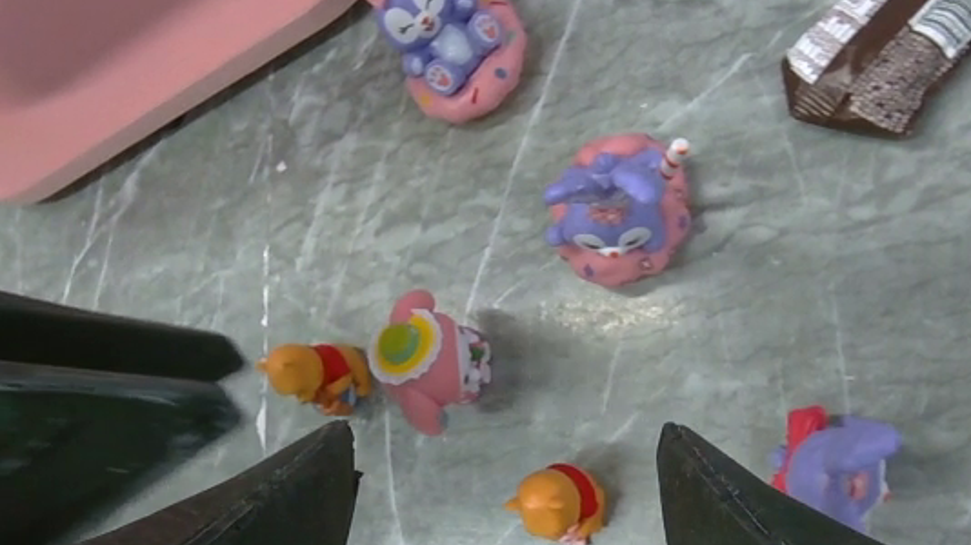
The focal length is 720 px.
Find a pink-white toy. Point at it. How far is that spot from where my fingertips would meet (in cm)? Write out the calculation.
Where the fingertips would meet: at (504, 443), depth ~ 14.9 cm
Pink-white toy: at (430, 362), depth ~ 27.9 cm
Forward = object depth - fingertip depth = 27.9 - 14.9 = 13.0 cm
Right of the fingertips ~ -3.4 cm
Down from the fingertips ~ -1.5 cm
Total distance = sqrt(forward**2 + right**2 + down**2) = sqrt(13.0**2 + (-3.4)**2 + (-1.5)**2) = 13.5 cm
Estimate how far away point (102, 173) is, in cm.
45.0
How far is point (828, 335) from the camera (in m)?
0.27
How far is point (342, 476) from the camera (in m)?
0.14
